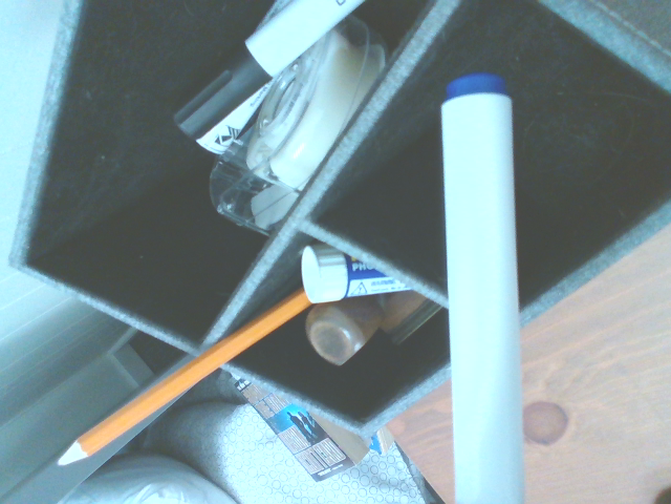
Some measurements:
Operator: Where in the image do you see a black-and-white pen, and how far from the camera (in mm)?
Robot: (257, 69), 199 mm
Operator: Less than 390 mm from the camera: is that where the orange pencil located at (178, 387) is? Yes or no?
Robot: yes
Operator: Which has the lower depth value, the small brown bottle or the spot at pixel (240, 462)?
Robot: small brown bottle
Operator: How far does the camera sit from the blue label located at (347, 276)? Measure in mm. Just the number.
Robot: 198
